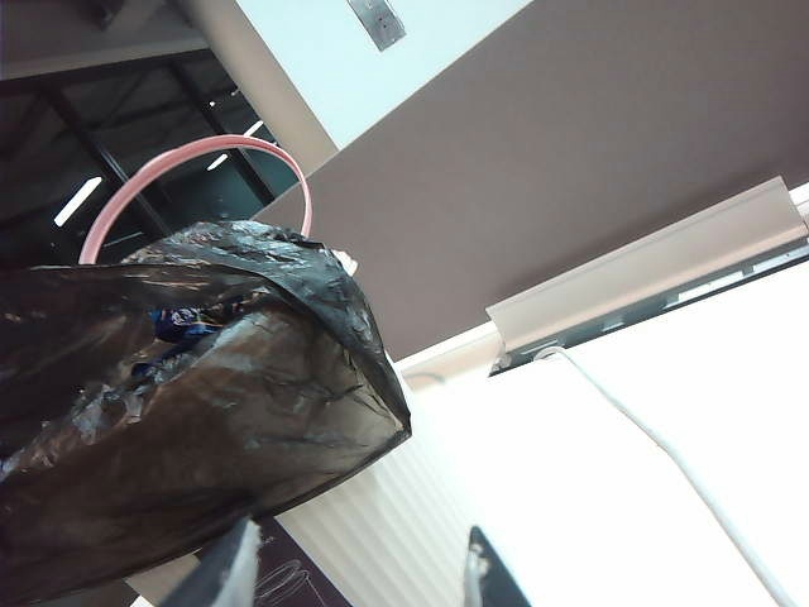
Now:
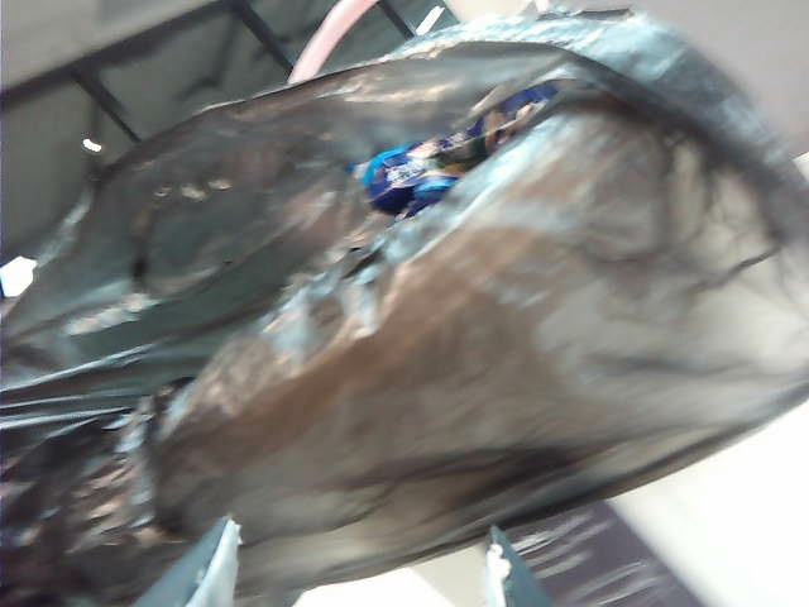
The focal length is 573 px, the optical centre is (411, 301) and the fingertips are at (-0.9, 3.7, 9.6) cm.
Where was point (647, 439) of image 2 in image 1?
[294, 480]
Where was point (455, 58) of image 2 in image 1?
[210, 270]
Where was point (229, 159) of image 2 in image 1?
[49, 299]
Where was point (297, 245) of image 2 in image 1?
[93, 356]
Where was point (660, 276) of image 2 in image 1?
[305, 393]
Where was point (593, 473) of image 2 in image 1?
[265, 502]
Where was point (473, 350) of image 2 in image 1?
[195, 430]
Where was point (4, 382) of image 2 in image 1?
out of view
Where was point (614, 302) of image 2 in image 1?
[277, 406]
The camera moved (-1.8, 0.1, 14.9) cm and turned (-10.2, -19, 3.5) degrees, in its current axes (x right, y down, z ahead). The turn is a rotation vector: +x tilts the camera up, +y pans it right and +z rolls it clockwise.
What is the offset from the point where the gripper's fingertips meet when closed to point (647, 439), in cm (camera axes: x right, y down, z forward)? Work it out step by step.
In image 1: (294, 480)
Lens distortion: small
Corrected for the turn = (294, 480) rotated by (10.2, 19, -3.5) degrees = (495, 372)
Disparity in x = 495 - 647 = -152 px
Pixels from centre = 495 - 411 = 84 px
Depth = (focal length × move right - pixels from centre × move ahead) / disparity = (573 × (-1.8) - 84 × 14.9) / (-152) = (-1031.4 - 1251.6) / (-152) = -2283 / (-152) = 15.0 cm
Right of the camera = (x - centre x) × depth / focal length = (647 - 411) × 15.0 / 573 = 6.2 cm
Down from the camera = (y - centre y) × depth / focal length = (439 - 301) × 15.0 / 573 = 3.6 cm
From the fingertips = (right, down, depth) - fingertips = (6.2, 3.6, 15.0) - (-0.9, 3.7, 9.6) = (7.1, -0.1, 5.4) cm
If I closed now, would that point be between the fingertips? no
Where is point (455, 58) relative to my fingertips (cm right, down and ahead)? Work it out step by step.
In image 1: (210, 270)
Lens distortion: small
Corrected for the turn = (210, 270) rotated by (10.2, 19, -3.5) degrees = (401, 176)
Disparity in y = 176 - 58 = 118 px
Pixels from centre = 176 - 301 = -125 px
Depth = (focal length × move down - pixels from centre × move ahead) / disparity = (573 × 0.1 - (-125) × 14.9) / 118 = (57.3 - (-1862.5)) / 118 = 1919.8 / 118 = 16.3 cm
Right of the camera = (x - centre x) × depth / focal length = (455 - 411) × 16.3 / 573 = 1.3 cm
Down from the camera = (y - centre y) × depth / focal length = (58 - 301) × 16.3 / 573 = -6.9 cm
From the fingertips = (right, down, depth) - fingertips = (1.3, -6.9, 16.3) - (-0.9, 3.7, 9.6) = (2.2, -10.6, 6.7) cm
If I closed now, would that point be between the fingertips? no
